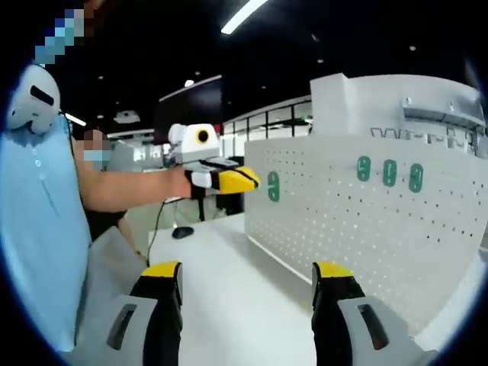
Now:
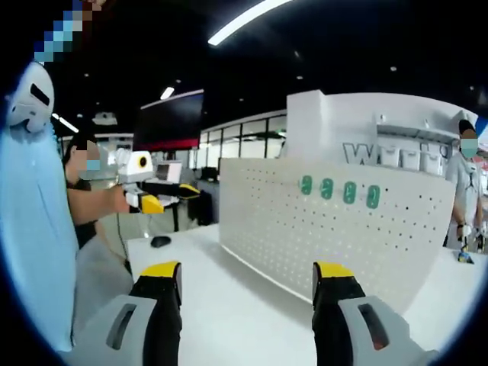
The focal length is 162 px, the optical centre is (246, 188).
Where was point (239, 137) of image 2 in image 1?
[266, 126]
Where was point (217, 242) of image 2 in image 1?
[243, 232]
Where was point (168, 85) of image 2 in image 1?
[187, 78]
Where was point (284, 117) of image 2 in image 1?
[309, 103]
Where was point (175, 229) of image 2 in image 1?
[201, 220]
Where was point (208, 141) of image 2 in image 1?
[234, 131]
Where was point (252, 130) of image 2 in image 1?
[278, 118]
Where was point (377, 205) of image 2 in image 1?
[421, 188]
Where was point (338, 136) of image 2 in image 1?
[365, 121]
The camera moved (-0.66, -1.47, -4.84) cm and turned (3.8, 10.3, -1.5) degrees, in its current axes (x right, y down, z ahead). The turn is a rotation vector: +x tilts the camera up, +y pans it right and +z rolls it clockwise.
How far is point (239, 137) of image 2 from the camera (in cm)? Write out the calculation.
Same point in image 1: (266, 126)
Lens distortion: small
Corrected for the turn = (266, 126) rotated by (-3.8, -10.3, 1.5) degrees = (238, 139)
Shift in y = 139 - 137 = 2 px, too small to triangulate
Depth ≈ 487.0 cm
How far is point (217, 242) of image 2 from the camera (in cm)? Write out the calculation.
Same point in image 1: (243, 232)
Lens distortion: small
Corrected for the turn = (243, 232) rotated by (-3.8, -10.3, 1.5) degrees = (212, 244)
Shift in x = 212 - 217 = -5 px, too small to triangulate
Depth ≈ 69.5 cm
